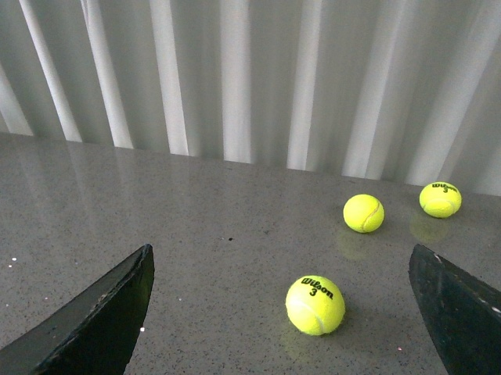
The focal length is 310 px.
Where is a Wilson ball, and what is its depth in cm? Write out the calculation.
Pixel: (314, 301)
Opposite edges: (315, 276), (315, 335)
Apparent span = 335 - 276 = 59 px
Physical span ≈ 6.7 cm
Depth = focal length × physical span / apparent span = 310 × 6.7 / 59 = 35.2 cm
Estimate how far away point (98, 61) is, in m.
0.699
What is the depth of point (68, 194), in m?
0.621
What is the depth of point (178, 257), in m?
0.482
